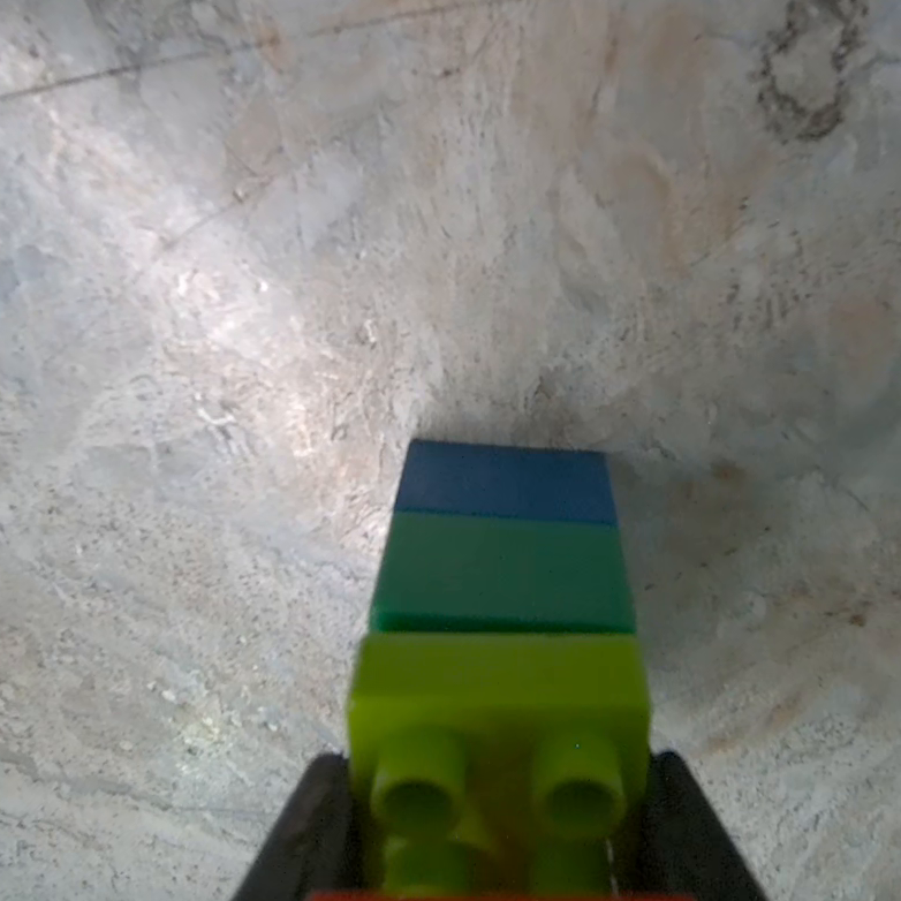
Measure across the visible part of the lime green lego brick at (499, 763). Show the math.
Physical size ≈ 3.1 cm
Edge pixels: (350, 763), (648, 763)
Apparent size = 648 - 350 = 298 px
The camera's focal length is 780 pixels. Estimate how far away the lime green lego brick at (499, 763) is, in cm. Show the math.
Distance from the camera = focal length × physical size / apparent size = 780 × 3.1 / 298 = 8.1 cm
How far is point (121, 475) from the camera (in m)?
0.128
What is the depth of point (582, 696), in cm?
8.0
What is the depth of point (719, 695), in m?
0.145
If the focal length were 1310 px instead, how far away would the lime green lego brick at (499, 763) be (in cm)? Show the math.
Distance from the camera = focal length × physical size / apparent size = 1310 × 3.1 / 298 = 13.6 cm
